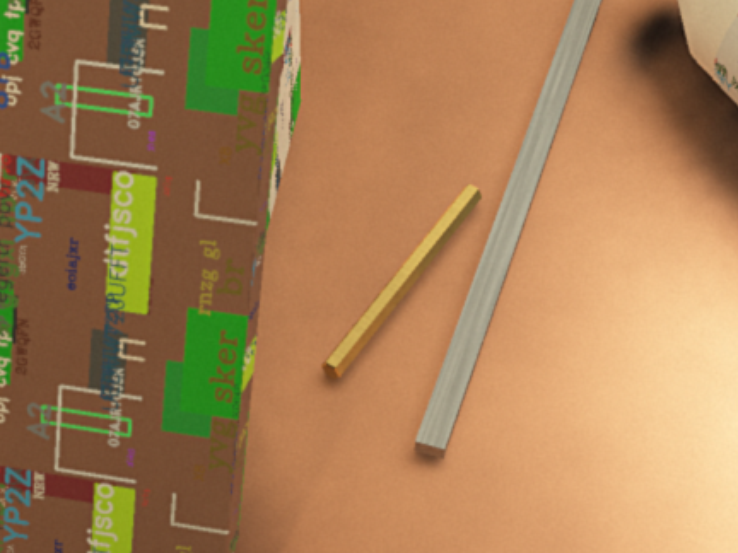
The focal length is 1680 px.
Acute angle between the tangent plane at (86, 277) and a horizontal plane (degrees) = 55°
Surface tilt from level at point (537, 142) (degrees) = 0°
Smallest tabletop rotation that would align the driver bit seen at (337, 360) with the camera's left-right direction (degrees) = 58°
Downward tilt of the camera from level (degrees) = 52°
